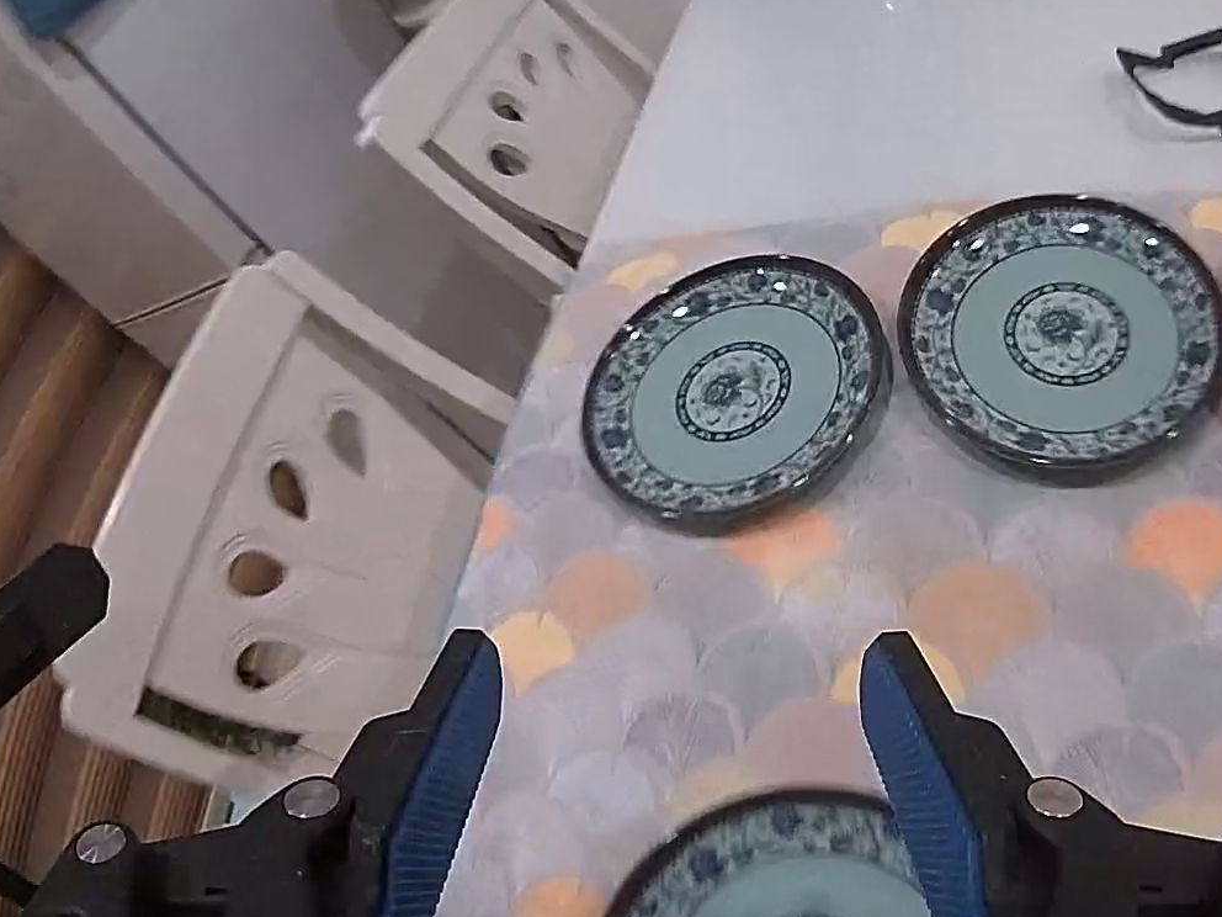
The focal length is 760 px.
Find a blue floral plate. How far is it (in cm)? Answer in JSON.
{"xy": [742, 385], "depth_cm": 42.2}
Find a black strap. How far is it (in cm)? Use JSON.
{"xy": [1173, 51], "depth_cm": 41.8}
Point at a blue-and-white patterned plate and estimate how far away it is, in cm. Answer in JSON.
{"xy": [1057, 329], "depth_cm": 35.2}
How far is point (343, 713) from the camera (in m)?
0.478
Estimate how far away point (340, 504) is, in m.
0.511
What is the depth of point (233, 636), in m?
0.432
